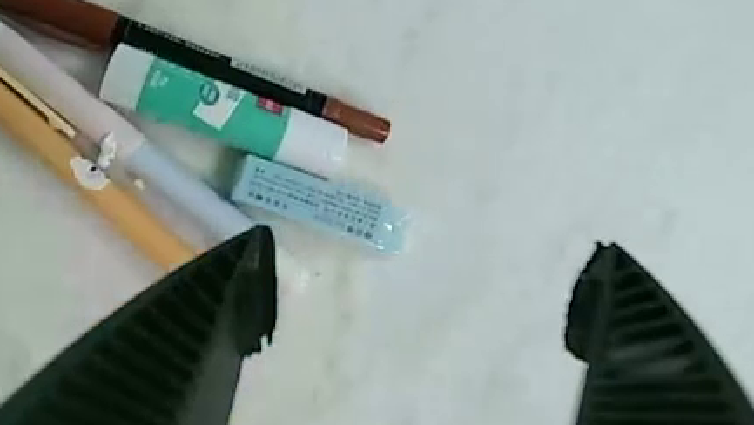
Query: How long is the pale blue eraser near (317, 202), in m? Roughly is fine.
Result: About 0.06 meters
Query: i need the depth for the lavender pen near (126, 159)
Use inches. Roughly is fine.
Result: About 10 inches
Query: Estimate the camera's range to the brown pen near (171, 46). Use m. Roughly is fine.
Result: About 0.26 meters
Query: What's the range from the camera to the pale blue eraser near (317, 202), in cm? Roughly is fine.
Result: About 26 centimeters
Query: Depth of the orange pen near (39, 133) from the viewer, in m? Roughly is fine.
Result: About 0.24 meters
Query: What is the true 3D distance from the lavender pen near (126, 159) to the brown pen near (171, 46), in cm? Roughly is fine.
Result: About 4 centimeters
